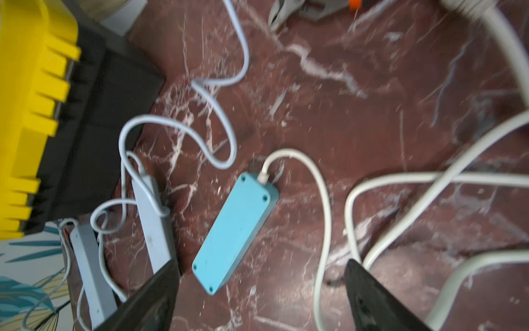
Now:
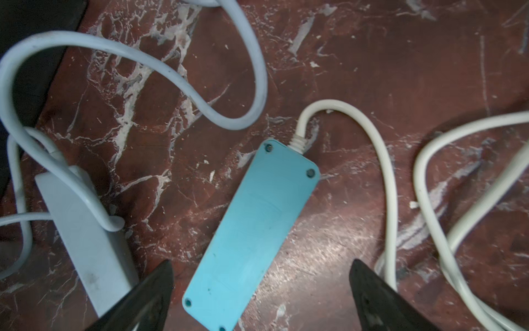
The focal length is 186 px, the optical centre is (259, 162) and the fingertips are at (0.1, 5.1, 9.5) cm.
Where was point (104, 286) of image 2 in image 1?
[155, 245]
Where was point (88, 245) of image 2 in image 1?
[150, 222]
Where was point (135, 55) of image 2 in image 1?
[177, 125]
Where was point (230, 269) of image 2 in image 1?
[218, 252]
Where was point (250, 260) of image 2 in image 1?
[227, 250]
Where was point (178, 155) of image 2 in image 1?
[202, 174]
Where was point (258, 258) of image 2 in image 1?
[232, 249]
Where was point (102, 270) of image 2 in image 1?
[155, 236]
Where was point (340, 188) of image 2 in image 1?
[295, 210]
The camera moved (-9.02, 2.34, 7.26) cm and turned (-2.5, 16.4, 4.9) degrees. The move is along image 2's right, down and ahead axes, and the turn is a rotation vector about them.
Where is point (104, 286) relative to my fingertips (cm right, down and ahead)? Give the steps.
Same point in image 1: (155, 245)
Lens distortion: small, but non-square pixels can throw off triangulation
Depth ≈ 16.9 cm
Right of the camera ≈ -14.2 cm
Down from the camera ≈ 10.5 cm
Offset = (right, down, depth) - fingertips = (-14.2, 10.5, 16.9) - (0.1, 5.1, 9.5) = (-14.3, 5.4, 7.4) cm
Between the fingers? no
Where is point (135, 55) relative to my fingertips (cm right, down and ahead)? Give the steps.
Same point in image 1: (177, 125)
Lens distortion: small
Corrected for the turn = (177, 125) rotated by (2.5, -16.4, -4.9) degrees = (96, 119)
Disparity in y = 119 - 55 = 64 px
Pixels from centre = 119 - 162 = -43 px
Depth = (focal length · move down - pixels from centre · move ahead) / disparity = (186 · 2.34 - (-43) · 7.26) / 64 = (435.24 - (-312.18)) / 64 = 747.42 / 64 = 11.7 cm
Right of the camera ≈ -7.8 cm
Down from the camera ≈ -6.3 cm
Offset = (right, down, depth) - fingertips = (-7.8, -6.3, 11.7) - (0.1, 5.1, 9.5) = (-7.9, -11.4, 2.2) cm
Between the fingers? no
